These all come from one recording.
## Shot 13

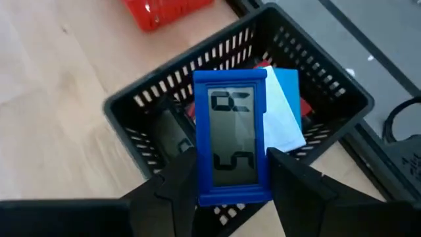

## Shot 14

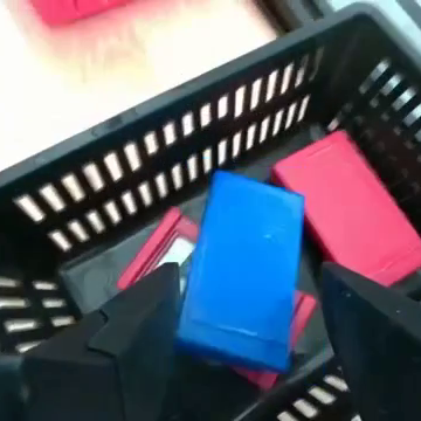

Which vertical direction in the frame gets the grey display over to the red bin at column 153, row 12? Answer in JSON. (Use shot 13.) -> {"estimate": "up"}
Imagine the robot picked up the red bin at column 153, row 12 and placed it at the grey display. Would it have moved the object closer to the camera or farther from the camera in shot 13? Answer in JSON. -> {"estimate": "closer"}
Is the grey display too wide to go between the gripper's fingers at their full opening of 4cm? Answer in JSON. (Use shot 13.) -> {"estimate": false}
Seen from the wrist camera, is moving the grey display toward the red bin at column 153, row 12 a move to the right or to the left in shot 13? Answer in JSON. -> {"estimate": "left"}
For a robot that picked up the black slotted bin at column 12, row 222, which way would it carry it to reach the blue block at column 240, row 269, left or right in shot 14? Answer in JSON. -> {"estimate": "right"}
